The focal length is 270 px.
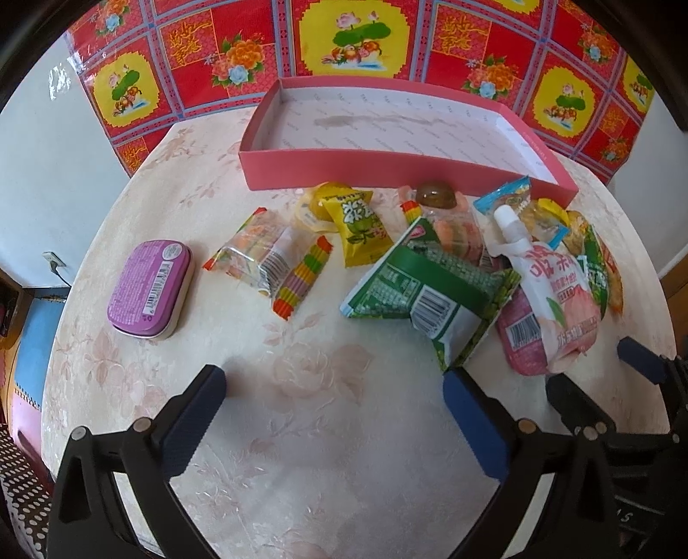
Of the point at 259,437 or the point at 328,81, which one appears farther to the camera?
the point at 328,81

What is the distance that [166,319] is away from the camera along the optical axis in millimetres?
115

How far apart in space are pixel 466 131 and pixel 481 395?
0.891 ft

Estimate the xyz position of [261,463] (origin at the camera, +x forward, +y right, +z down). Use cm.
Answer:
(9.5, -3.2, 7.6)

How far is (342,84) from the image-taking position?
22.7 centimetres

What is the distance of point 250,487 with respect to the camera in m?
0.089

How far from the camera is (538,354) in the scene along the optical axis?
92 mm

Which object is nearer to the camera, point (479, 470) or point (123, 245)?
point (479, 470)

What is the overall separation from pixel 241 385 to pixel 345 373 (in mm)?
49

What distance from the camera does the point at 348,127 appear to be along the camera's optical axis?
20.9 centimetres

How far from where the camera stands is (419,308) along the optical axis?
0.315 ft

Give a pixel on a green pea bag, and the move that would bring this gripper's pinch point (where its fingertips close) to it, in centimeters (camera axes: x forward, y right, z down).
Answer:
(430, 296), offset (-3.6, 3.7, -3.3)

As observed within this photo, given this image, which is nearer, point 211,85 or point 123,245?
point 123,245

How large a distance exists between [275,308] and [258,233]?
39 millimetres

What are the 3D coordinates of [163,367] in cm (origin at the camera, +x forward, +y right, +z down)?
(11.4, -9.0, 4.0)

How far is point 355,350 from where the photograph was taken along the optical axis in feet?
0.394

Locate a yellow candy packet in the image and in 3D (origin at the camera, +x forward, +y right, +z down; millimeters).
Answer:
(359, 227), at (130, 14, -33)

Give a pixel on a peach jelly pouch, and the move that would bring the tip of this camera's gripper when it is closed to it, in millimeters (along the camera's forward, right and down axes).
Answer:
(554, 296), offset (-37, 108, -33)

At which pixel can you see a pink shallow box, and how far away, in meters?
(387,165), 0.150 meters

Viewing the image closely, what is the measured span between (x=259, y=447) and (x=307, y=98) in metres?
0.324

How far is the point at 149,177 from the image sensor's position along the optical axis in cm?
18.7

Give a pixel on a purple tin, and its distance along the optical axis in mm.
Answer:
(148, 289), 117 mm

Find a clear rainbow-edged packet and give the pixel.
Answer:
[267,257]
